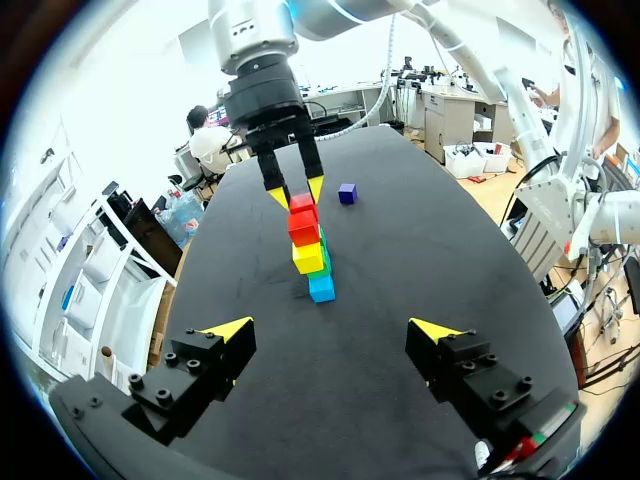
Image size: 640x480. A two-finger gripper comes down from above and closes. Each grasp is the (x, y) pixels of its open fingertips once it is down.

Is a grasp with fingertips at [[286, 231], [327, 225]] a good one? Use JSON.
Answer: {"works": true}

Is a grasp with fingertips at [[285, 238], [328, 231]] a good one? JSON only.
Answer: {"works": true}

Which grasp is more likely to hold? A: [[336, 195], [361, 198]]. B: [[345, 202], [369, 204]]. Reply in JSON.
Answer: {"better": "A", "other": "finger_hits_object"}

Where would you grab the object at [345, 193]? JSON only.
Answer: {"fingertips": [[337, 196], [360, 197]]}

